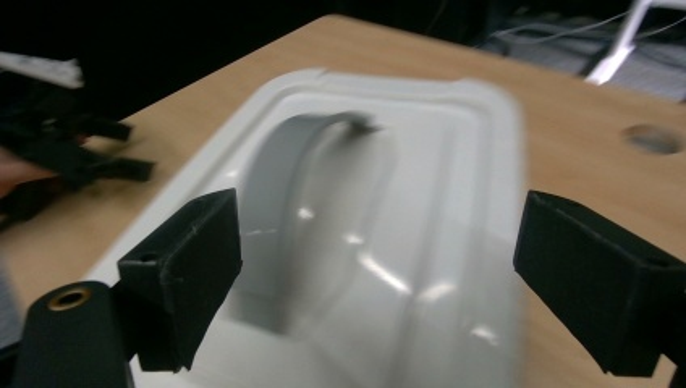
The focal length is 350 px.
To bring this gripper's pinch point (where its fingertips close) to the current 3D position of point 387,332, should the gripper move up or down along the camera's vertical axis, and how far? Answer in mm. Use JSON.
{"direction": "down", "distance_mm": 92}

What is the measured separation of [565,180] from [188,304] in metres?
0.356

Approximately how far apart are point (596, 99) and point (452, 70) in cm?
17.6

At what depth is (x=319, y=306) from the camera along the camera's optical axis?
0.870 feet

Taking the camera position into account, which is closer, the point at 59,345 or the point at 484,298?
the point at 59,345

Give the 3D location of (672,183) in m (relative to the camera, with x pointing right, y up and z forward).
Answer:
(0.297, 0.009, 0.315)

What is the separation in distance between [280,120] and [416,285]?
0.913ft

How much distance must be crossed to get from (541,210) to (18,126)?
1.320 ft

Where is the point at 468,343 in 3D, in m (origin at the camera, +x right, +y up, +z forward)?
(0.086, -0.102, 0.239)

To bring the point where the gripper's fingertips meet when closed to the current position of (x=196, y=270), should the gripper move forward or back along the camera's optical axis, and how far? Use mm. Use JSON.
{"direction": "back", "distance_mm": 38}

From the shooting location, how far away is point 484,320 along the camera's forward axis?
9.76 inches

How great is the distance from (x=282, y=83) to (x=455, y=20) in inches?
48.29

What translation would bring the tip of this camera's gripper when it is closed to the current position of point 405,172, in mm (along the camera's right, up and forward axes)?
(55, 28, 247)

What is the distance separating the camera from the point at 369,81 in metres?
0.488

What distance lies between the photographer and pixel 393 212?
323 mm

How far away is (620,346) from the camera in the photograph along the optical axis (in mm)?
67

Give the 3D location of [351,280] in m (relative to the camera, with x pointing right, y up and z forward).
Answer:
(0.007, -0.069, 0.278)

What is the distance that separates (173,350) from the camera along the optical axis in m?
0.067

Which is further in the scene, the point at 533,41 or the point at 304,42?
the point at 533,41

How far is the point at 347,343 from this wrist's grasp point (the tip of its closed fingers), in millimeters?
167

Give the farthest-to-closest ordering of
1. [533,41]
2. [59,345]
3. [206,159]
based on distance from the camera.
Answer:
[533,41] > [206,159] > [59,345]

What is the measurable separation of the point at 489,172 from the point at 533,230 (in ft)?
0.906

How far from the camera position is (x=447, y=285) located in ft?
0.883

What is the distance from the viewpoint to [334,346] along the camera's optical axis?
24.7 cm

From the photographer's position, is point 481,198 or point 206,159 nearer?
point 481,198

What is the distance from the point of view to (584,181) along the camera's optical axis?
1.072 feet

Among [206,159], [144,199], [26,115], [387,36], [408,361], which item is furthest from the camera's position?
[387,36]
